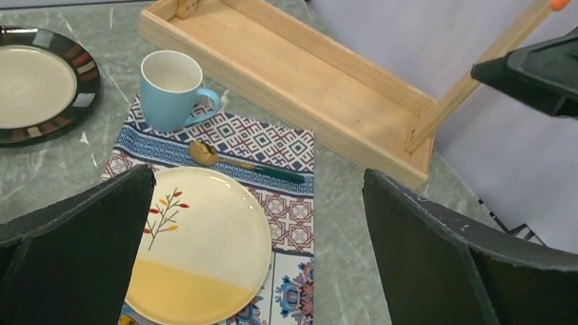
The distance from the fingertips to the spoon at (204, 154) is 0.406 m.
The cream plate at (204, 253) lies at roughly 0.467 m from the camera.
To line up with the cream plate at (204, 253), the gripper must shift left.
